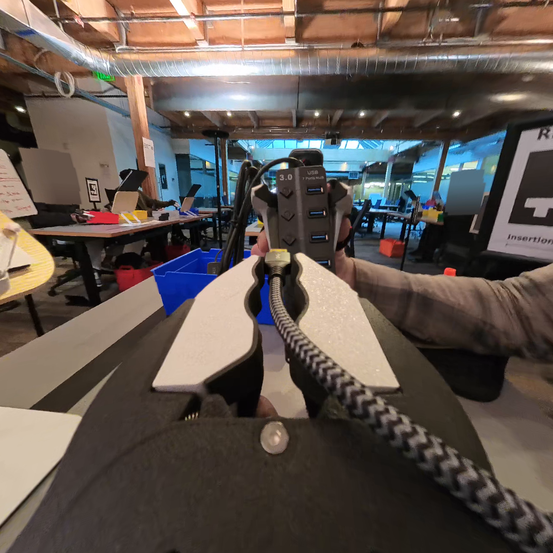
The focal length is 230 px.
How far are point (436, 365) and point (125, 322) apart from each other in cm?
54.5

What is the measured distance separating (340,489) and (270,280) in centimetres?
9.1

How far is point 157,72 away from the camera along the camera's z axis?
3.275 meters

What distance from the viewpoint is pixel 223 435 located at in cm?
4.9

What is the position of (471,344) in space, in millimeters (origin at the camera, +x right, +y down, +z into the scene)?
(278, 96, 330)

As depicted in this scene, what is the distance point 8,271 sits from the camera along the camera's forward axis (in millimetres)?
217

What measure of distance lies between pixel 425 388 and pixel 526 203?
71.6 cm

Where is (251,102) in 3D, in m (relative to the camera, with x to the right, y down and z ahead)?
(-0.405, -2.824, 3.769)

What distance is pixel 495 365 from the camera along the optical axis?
0.336m

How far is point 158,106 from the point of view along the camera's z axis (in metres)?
3.973

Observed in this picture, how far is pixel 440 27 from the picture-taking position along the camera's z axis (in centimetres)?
295.4

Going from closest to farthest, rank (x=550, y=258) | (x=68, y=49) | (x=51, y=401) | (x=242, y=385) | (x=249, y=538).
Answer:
(x=249, y=538) < (x=242, y=385) < (x=51, y=401) < (x=550, y=258) < (x=68, y=49)

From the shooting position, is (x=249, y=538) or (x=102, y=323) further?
(x=102, y=323)

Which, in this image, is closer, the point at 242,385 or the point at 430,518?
the point at 430,518

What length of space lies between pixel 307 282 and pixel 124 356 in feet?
1.264

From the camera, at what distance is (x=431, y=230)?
12.793 ft

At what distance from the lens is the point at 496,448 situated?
9.57 inches
